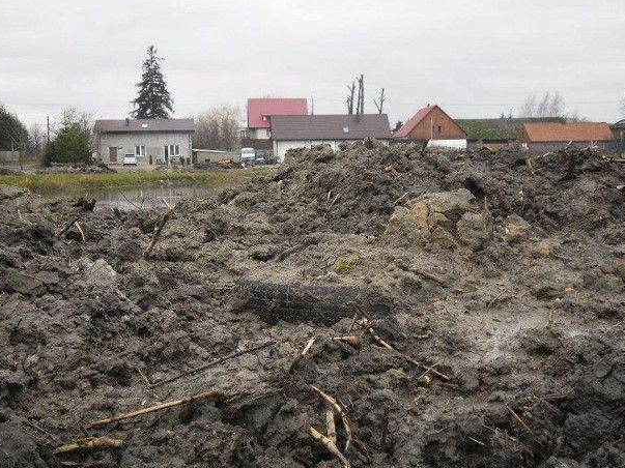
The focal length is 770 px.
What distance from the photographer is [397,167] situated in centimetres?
1064

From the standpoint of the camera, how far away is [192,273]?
8452 mm

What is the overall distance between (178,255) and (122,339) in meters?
3.01

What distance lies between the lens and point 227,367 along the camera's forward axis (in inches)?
234

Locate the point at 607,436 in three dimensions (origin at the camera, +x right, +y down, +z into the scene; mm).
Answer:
(1727, 1185, 4461)

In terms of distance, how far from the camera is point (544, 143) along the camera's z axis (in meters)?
41.5

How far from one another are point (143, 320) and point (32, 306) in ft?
2.94

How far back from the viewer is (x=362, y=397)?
5.09m

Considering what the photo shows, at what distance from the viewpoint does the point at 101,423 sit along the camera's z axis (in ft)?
16.0

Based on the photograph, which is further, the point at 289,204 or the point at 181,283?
the point at 289,204

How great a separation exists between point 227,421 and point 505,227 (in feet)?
16.7

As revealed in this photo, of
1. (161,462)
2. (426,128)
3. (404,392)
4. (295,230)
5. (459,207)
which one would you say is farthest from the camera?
(426,128)

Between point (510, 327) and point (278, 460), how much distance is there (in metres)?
3.10

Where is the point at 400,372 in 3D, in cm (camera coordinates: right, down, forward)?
(66, 103, 571)

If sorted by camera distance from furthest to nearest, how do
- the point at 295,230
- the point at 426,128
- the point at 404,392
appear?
the point at 426,128
the point at 295,230
the point at 404,392

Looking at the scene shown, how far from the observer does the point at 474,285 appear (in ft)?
24.9

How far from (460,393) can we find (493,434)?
1106 mm

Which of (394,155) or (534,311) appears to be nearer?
(534,311)

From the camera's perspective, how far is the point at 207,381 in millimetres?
5637

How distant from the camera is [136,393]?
5.37 metres

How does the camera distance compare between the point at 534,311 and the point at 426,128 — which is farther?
the point at 426,128

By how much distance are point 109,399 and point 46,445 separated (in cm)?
77

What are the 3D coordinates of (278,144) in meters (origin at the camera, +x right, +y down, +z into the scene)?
(-2.37, -6.22, 53.13)
